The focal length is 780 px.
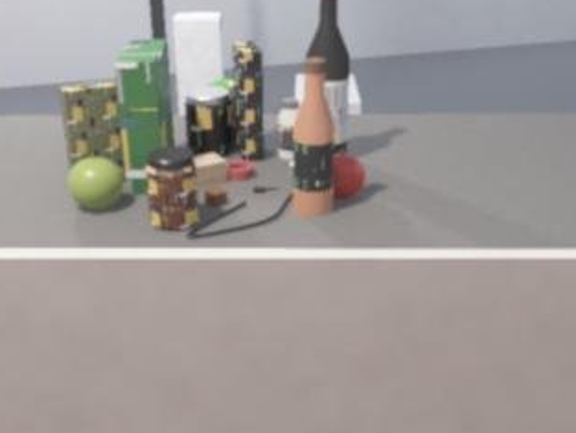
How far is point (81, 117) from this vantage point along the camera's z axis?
123.8 cm

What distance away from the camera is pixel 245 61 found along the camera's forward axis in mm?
1328

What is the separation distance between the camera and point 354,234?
1.12m

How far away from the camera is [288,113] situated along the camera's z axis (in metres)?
1.38

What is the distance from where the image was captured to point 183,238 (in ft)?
3.66

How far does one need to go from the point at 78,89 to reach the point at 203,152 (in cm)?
26.6

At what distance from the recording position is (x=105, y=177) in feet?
3.85

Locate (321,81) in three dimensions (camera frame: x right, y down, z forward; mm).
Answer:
(47, -191, 1115)

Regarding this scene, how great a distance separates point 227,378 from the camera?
2.807 feet

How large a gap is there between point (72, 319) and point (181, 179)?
0.33 metres

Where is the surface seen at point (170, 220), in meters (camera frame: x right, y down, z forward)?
(-0.171, 0.005, 1.125)

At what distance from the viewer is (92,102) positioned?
123.8cm

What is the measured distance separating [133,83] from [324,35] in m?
0.33

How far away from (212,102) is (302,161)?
29.4 centimetres

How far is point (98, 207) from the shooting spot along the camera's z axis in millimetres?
1190

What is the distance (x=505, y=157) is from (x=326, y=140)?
43.5 cm

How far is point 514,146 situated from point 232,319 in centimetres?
84.1

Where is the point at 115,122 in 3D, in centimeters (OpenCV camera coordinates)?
(-28.2, -15.3, 126.7)
